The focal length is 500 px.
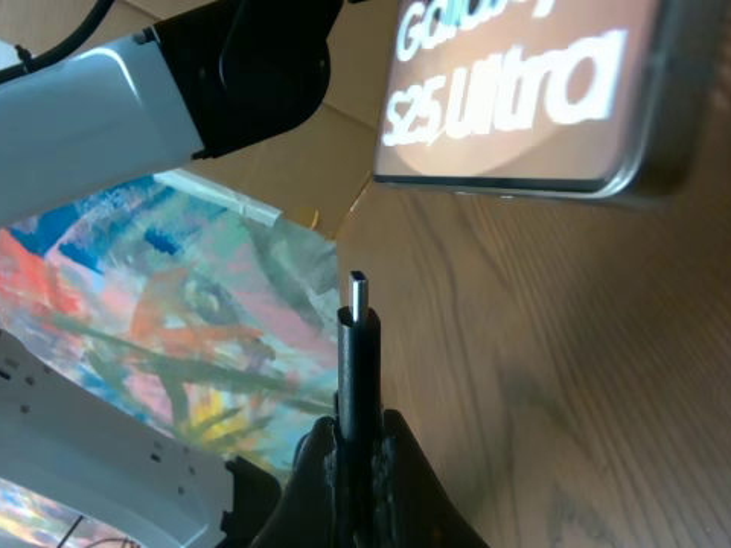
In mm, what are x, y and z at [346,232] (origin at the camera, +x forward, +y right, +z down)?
(838, -33, -71)

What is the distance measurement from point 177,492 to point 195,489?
0.013 m

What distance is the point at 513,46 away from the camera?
72 millimetres

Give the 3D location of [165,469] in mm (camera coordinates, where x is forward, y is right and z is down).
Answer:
(322, -133, 130)

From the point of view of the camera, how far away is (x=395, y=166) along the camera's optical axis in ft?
0.360

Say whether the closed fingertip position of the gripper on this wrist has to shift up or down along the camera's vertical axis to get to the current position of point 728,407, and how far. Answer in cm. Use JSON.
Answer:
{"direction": "down", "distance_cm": 2.9}

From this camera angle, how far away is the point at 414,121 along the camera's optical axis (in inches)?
4.01

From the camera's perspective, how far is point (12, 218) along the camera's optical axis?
7.91 inches

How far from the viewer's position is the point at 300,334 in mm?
1056

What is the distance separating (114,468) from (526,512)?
0.854ft

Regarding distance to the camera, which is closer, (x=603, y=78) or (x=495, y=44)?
(x=603, y=78)

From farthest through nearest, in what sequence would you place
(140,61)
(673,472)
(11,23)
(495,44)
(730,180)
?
(11,23), (730,180), (673,472), (140,61), (495,44)

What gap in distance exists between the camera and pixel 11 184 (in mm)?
193

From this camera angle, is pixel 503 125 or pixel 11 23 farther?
pixel 11 23

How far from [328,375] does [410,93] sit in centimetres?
107.6

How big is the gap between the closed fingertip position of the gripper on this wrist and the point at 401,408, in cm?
41.2

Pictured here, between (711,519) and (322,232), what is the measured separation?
72.0 cm

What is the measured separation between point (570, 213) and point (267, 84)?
271 millimetres

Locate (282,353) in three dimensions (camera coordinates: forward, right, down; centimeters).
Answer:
(109.0, -18.5, 17.7)

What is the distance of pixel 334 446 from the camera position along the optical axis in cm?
8.1

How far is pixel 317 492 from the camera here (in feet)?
0.222

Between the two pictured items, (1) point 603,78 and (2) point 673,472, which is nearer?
(1) point 603,78

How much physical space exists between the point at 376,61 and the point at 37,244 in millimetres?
688

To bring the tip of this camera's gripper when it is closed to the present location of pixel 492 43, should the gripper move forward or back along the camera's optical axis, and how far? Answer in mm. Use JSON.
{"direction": "back", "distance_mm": 17}

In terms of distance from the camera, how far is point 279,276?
3.125ft

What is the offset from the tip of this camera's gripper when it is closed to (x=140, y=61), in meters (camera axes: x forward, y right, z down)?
(0.090, -0.082, -0.116)

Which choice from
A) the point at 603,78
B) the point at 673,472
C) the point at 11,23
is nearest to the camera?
the point at 603,78
